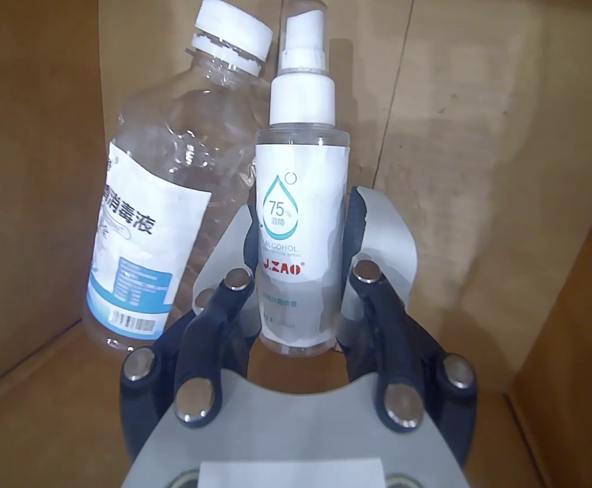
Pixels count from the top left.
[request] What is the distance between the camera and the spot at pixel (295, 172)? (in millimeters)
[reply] 98 mm
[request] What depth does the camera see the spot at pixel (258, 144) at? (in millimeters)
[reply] 106 mm
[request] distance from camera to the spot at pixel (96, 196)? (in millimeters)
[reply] 187 mm
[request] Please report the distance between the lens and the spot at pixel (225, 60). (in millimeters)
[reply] 120 mm
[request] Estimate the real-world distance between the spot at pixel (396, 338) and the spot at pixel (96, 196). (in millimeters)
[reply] 207 mm
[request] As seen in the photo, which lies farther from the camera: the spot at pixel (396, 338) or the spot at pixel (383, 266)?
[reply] the spot at pixel (383, 266)
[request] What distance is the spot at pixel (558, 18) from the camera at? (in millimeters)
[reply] 97 mm
